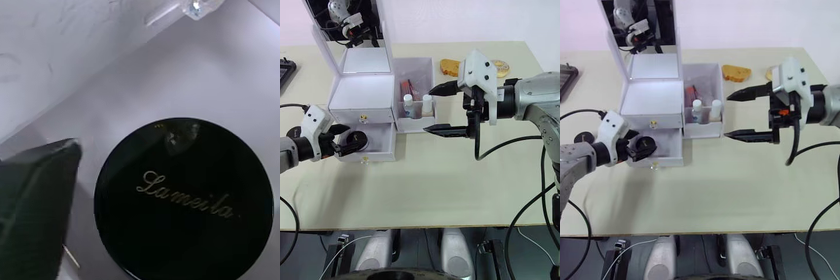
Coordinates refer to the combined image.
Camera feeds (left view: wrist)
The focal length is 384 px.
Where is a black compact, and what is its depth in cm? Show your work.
Pixel: (184, 207)
Edge pixels: (94, 206), (272, 206)
Apparent size = 272 - 94 = 178 px
Physical size ≈ 5.0 cm
Depth = focal length * physical size / apparent size = 384 * 5.0 / 178 = 10.8 cm
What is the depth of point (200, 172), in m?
0.11
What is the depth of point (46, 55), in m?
0.09
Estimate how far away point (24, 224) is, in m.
0.07
